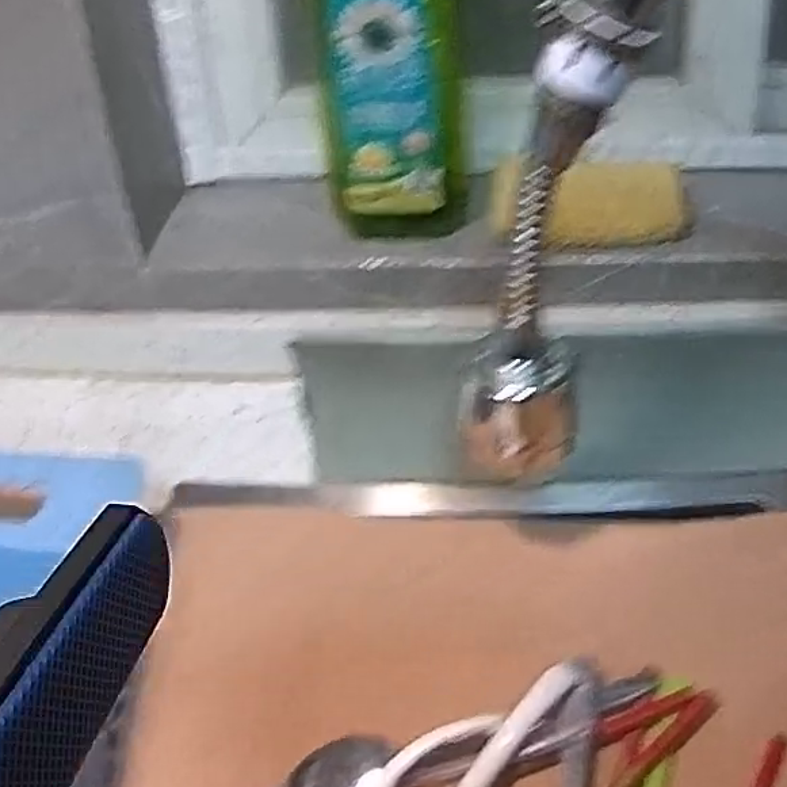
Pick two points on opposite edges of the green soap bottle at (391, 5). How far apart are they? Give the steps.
Actual size ~ 8.8 cm
Opposite edges: (307, 8), (459, 3)
Size in pixels = sqrt((459 - 307)**2 + (8 - 3)**2) = 152 px
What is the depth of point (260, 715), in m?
0.329
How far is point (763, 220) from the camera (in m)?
0.558
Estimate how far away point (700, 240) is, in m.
0.537
